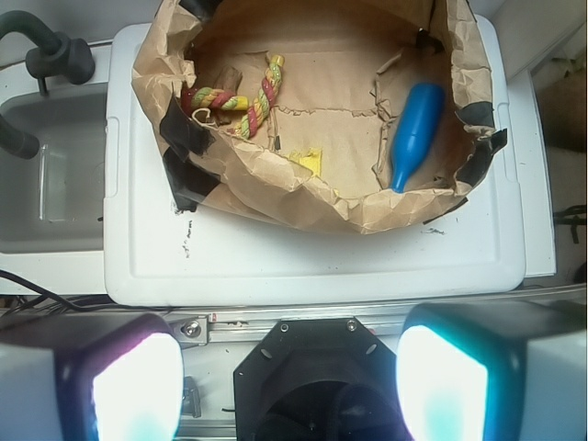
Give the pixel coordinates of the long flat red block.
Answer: I don't see any long flat red block in this image.
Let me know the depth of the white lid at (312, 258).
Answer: Maybe 29.2 centimeters.
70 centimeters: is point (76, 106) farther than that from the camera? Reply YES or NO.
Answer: NO.
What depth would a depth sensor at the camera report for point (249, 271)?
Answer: Estimated at 29.4 centimeters.
